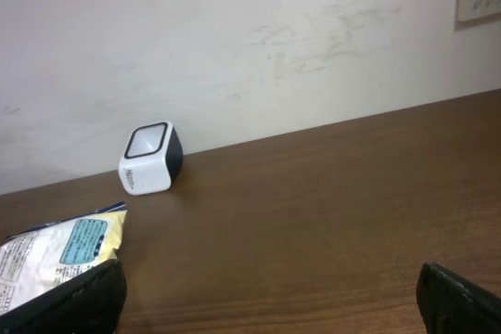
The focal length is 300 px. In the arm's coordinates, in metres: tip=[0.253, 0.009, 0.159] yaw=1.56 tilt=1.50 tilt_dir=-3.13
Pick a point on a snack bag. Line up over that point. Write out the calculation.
Snack bag: at (53, 251)
Where the gripper would land: below the picture
Error right in the picture ≈ -0.277 m
Error up in the picture ≈ 0.179 m
Picture right, in the arm's axes = (cos(yaw), sin(yaw)) = (cos(1.56), sin(1.56)) = (0.011, 1.000)
Picture up, in the arm's axes = (-sin(yaw), cos(yaw)) = (-1.000, 0.011)
Move = error right × picture right + error up × picture up = -0.277 × (0.011, 1.000) + 0.179 × (-1.000, 0.011) = (-0.182, -0.275) m
New position = tip + move = (0.253, 0.009) + (-0.182, -0.275) = (0.071, -0.266) m
Distance to move = √((-0.182)² + (-0.275)²) = 0.330 m
Already lined up (within 0.02 m)? 0.330 ≥ 0.02, so no
